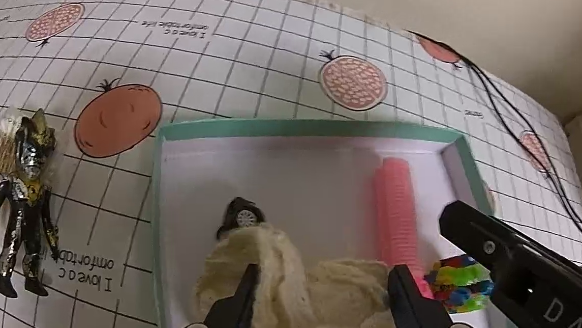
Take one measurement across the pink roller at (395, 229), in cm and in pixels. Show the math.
Real size ≈ 2.6 cm
Edges: (377, 233), (416, 226)
Apparent size = √((416 - 377)² + (233 - 226)²) = 40 px
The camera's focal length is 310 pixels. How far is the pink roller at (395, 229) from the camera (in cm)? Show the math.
Depth = focal length × real size / apparent size = 310 × 2.6 / 40 = 20.1 cm
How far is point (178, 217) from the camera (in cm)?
17.1
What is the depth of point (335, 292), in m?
0.113
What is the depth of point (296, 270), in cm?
11.3
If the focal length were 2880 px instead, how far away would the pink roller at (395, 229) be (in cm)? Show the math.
Depth = focal length × real size / apparent size = 2880 × 2.6 / 40 = 187.2 cm
